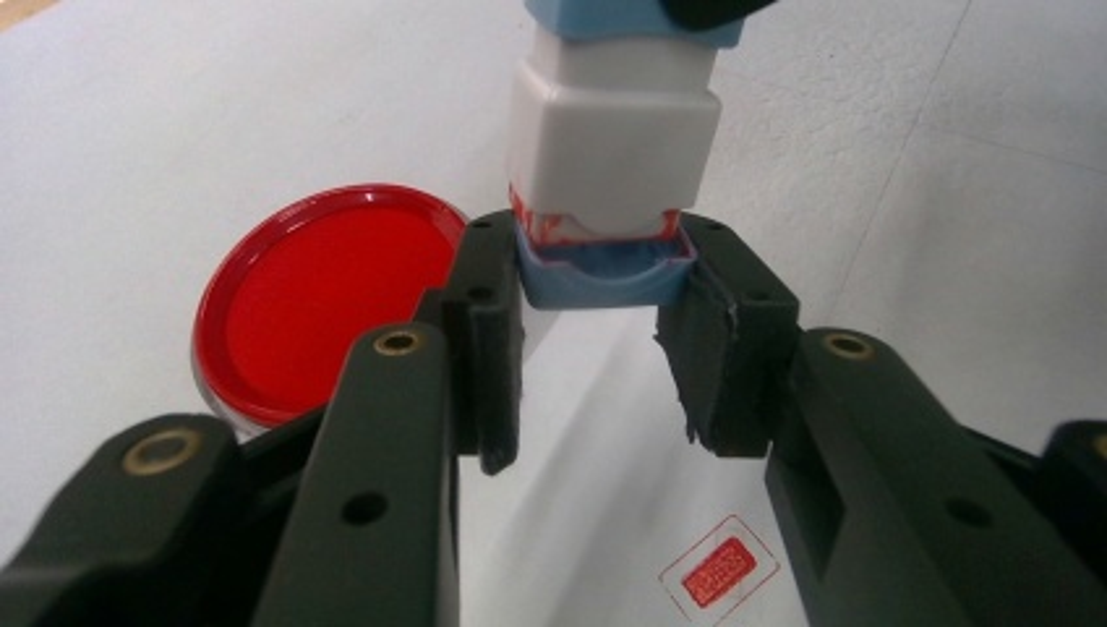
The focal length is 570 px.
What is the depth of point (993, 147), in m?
0.17
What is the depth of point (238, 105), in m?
0.22
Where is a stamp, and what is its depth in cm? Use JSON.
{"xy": [727, 565], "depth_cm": 11.7}
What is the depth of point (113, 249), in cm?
18.6
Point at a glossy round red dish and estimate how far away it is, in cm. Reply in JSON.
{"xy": [327, 273], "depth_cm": 15.4}
